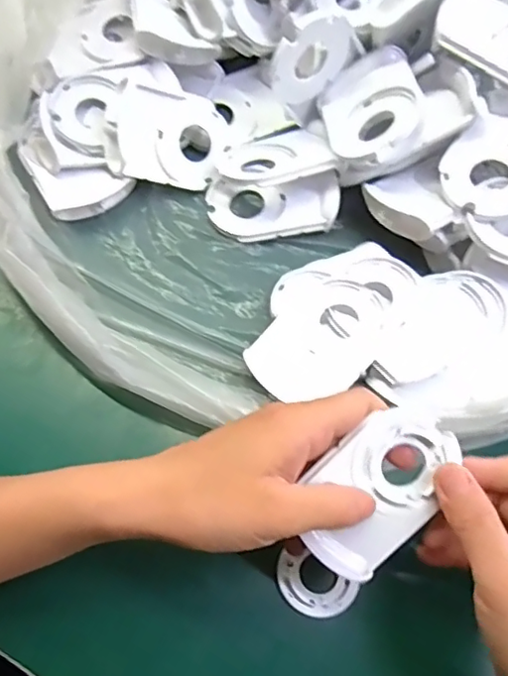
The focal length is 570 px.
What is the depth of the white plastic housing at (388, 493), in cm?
27.5
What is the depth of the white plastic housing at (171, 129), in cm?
37.3
